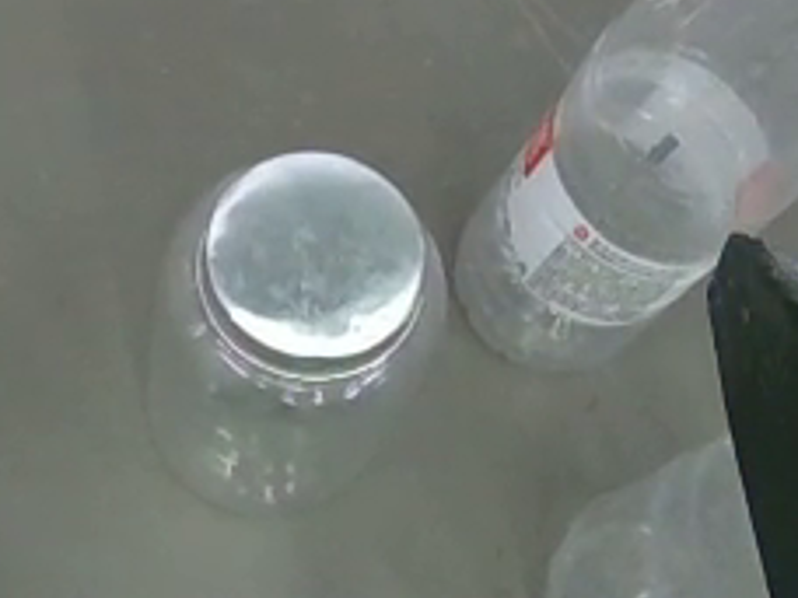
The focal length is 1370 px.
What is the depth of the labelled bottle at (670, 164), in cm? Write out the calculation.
Actual span ≈ 5.7 cm
Opposite edges: (571, 82), (749, 230)
Apparent span = √((749 − 571)² + (230 − 82)²) = 231 px
Distance = focal length × actual span / apparent span = 1370 × 5.7 / 231 = 33.8 cm
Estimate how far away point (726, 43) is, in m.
0.304
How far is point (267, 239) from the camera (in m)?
0.317
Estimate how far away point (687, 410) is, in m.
0.449
